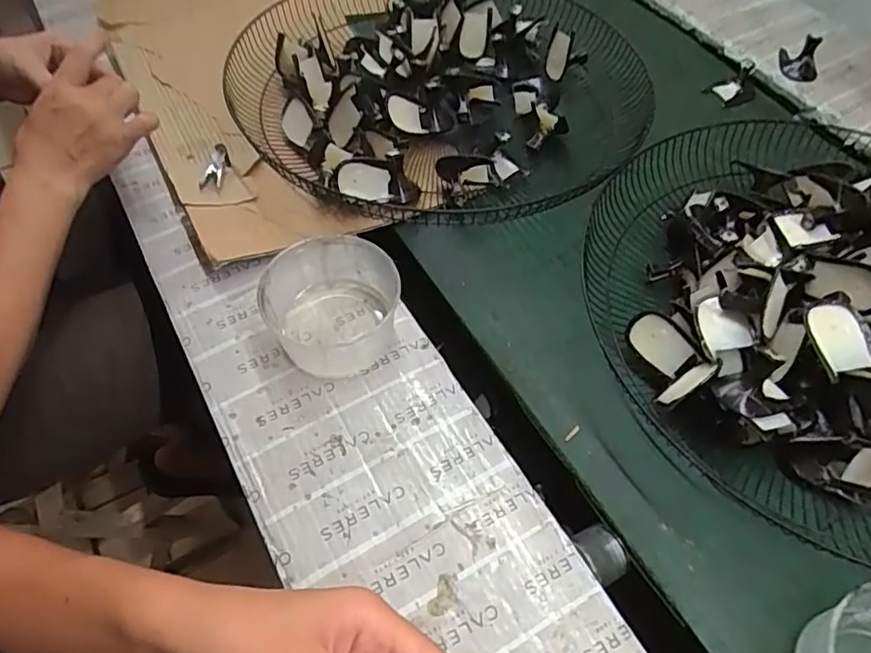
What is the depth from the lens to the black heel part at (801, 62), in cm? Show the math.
Opposite edges: (807, 34), (807, 82)
True size across the view ≈ 6.2 cm
Size in pixels = 82 - 34 = 48 px
Focal length ≈ 600 px
Depth = focal length × true size / size in pixels = 600 × 6.2 / 48 = 77.5 cm
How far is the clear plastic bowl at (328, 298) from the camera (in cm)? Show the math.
Opposite edges: (256, 299), (400, 299)
True size across the view ≈ 12.5 cm
Size in pixels = 400 - 256 = 144 px
Depth = focal length × true size / size in pixels = 600 × 12.5 / 144 = 52.1 cm
